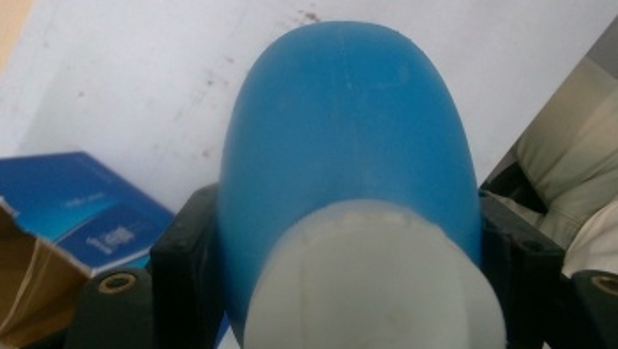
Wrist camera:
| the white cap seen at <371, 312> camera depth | 5.4 centimetres |
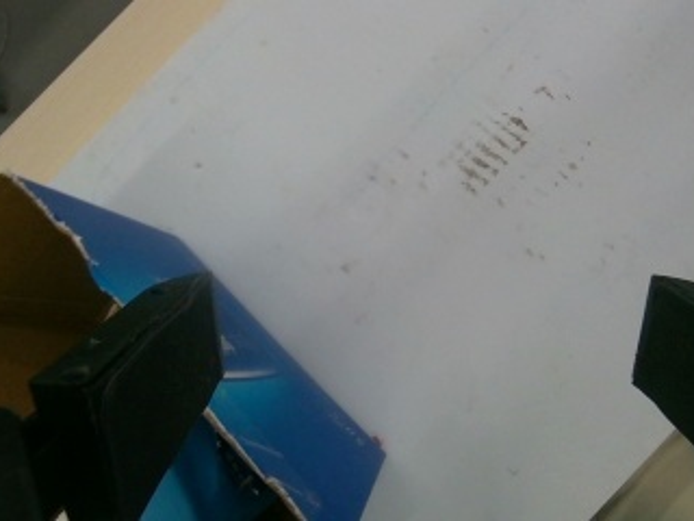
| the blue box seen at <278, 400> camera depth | 28.5 centimetres |
